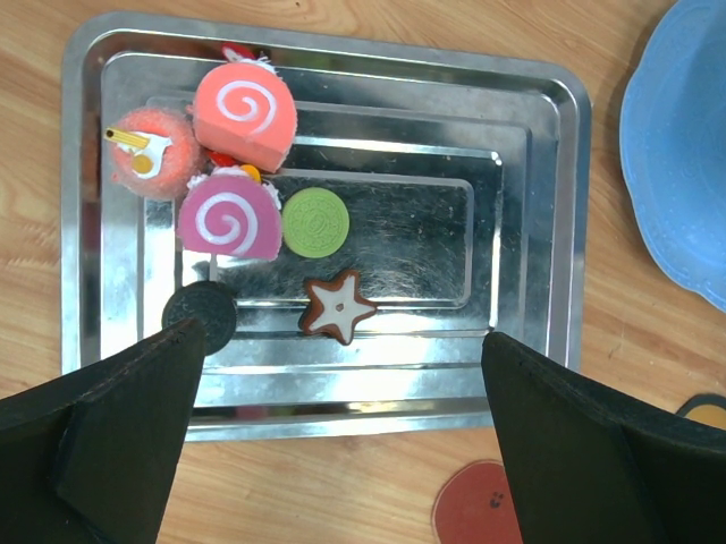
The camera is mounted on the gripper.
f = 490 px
To reach the black disc near (203, 300), which way would the green disc near (313, 212) need to slide across the image, right or left?
Answer: Left
The green disc near (313, 212) stays where it is. Does the black disc near (203, 300) need to move up or down in the image to get there?
Answer: Up
Moving the steel tray near (444, 136) toward the black disc near (203, 300): is that a move to the left or to the right in this view?
Answer: Left
To get the black disc near (203, 300) to the steel tray near (444, 136), which way does it have to go in the frame: down or up?
Answer: Up
Does a 4.2 inches forward stroke of the gripper carry the fingertips past the green disc near (313, 212)?
Answer: Nope
